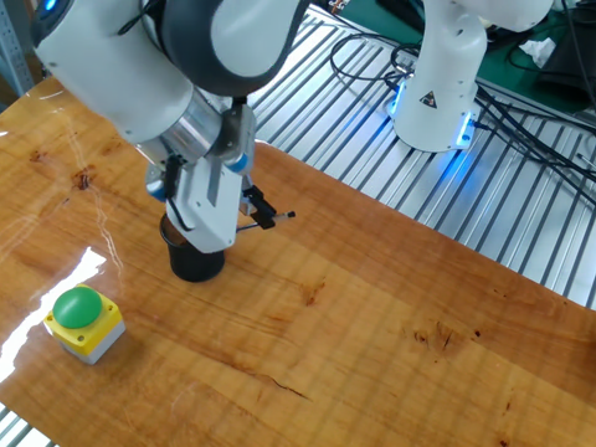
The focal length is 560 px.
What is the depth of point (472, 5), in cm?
87.1
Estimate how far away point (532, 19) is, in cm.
84.2
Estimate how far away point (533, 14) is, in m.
0.834
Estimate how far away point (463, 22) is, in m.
0.954
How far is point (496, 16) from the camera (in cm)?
85.2
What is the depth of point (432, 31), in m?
0.954
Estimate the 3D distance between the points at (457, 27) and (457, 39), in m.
0.020
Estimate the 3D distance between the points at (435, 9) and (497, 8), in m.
0.126
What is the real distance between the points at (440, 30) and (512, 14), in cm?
14.5
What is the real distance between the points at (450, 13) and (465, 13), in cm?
3.6
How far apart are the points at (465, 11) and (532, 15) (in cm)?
15.2
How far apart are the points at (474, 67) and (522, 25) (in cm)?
14.9
